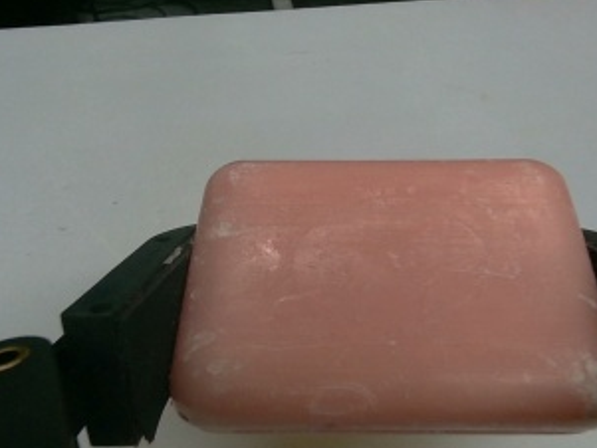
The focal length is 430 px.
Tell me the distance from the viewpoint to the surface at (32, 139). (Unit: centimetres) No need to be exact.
26
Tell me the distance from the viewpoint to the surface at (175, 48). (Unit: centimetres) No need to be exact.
31
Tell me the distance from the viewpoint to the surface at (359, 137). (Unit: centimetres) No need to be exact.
26
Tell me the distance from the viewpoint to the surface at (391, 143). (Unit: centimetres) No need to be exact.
25
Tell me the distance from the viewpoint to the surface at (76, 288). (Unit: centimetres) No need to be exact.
20
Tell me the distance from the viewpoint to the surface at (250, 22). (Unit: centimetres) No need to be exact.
32
